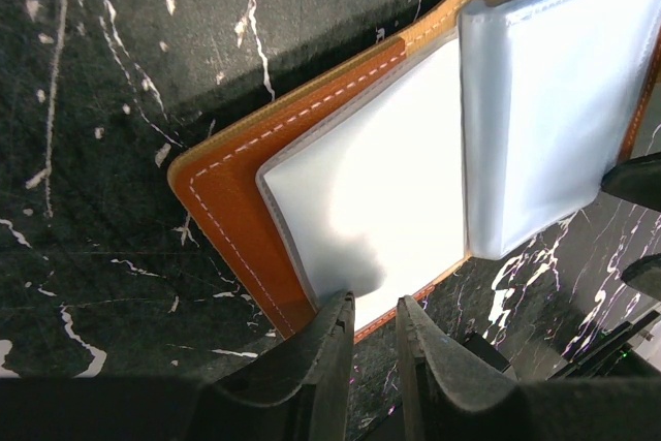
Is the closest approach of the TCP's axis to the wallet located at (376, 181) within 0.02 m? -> No.
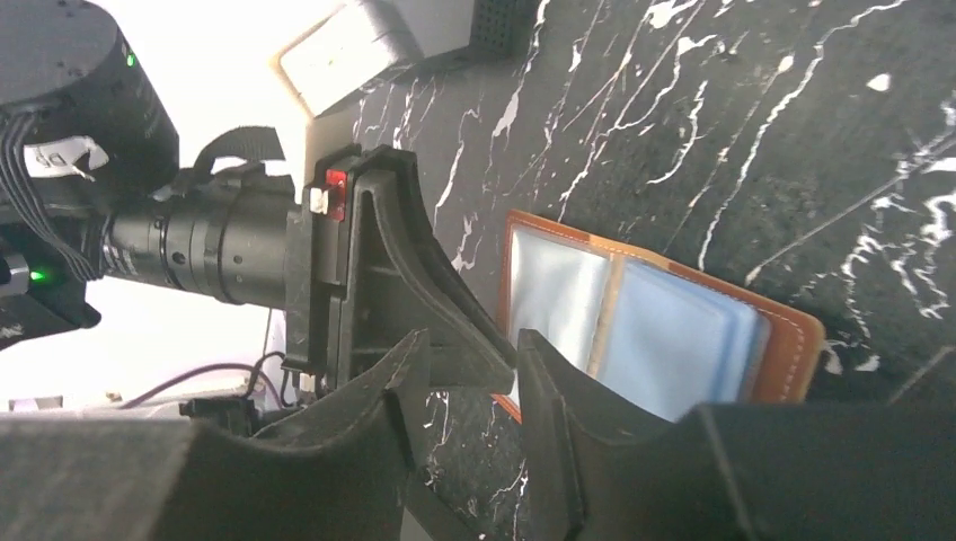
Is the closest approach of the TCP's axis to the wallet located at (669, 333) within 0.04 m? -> No.
